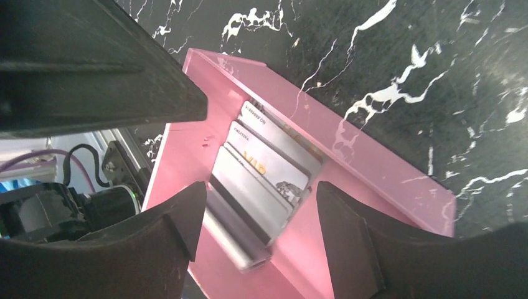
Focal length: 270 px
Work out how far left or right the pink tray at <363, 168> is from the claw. Right: 5.8 centimetres.
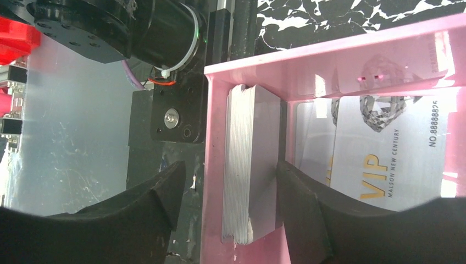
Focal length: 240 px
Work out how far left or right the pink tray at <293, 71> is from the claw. Right: 3.7 centimetres.
